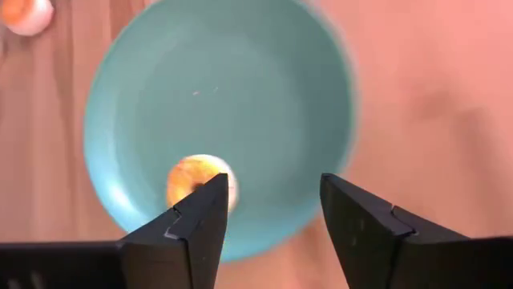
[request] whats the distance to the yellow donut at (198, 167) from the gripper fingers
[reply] That's about 3.2 in.
